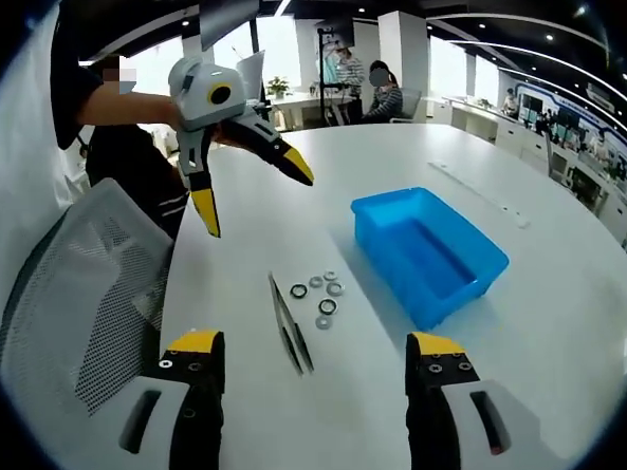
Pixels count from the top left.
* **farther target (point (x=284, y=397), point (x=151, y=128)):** Point (x=151, y=128)
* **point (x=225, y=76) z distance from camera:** 171 mm
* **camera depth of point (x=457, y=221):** 235 mm
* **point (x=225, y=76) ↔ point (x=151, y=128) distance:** 4403 mm
